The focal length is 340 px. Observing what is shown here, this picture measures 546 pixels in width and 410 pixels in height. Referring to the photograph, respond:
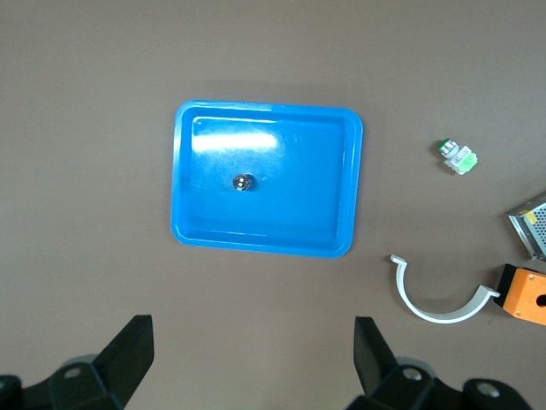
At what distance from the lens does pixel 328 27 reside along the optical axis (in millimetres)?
596

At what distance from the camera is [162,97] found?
63.4cm

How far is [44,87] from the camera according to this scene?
2.135ft

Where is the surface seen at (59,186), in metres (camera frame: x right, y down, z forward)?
(-0.419, -0.037, 0.669)

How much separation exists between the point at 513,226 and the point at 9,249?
38.26 inches

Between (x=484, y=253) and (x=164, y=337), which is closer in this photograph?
(x=484, y=253)

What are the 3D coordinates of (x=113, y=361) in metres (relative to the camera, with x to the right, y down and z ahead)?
(-0.054, 0.053, 0.115)

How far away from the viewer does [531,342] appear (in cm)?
62.0

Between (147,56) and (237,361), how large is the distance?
60.8 cm

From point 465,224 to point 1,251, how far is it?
0.91 meters

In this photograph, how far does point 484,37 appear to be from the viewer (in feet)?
1.88

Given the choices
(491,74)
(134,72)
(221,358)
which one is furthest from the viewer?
(221,358)

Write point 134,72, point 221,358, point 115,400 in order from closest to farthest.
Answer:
point 115,400 → point 134,72 → point 221,358

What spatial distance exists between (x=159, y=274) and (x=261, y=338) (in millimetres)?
237

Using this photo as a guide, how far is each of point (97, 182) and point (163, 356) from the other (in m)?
0.37

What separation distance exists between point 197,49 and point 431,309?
64.3 cm

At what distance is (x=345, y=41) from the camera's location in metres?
0.59

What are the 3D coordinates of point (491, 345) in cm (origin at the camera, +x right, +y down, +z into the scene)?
(40.7, 26.2, 62.7)

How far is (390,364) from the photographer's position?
0.374 ft

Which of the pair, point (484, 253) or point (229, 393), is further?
point (229, 393)

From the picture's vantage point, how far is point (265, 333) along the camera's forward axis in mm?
663

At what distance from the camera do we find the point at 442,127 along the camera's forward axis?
0.60 m

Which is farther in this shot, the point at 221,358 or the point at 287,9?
the point at 221,358
